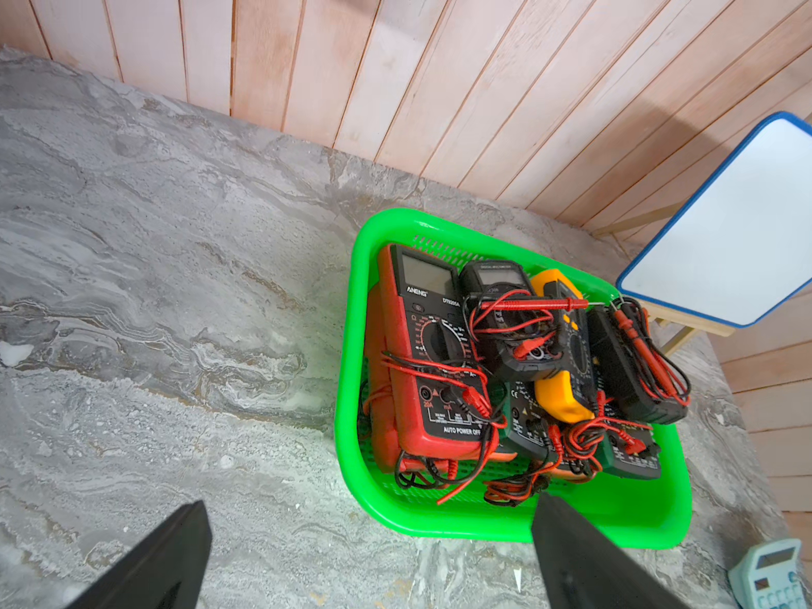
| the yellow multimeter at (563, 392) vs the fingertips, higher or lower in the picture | higher |
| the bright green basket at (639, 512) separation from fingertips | 38 centimetres |
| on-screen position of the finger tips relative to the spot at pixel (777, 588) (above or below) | above |
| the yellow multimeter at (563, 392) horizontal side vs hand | right |
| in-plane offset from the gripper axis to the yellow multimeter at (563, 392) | right 17 centimetres, down 10 centimetres |
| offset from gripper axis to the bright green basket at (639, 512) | right 27 centimetres, down 23 centimetres |
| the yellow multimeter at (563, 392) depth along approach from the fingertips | 18 centimetres |
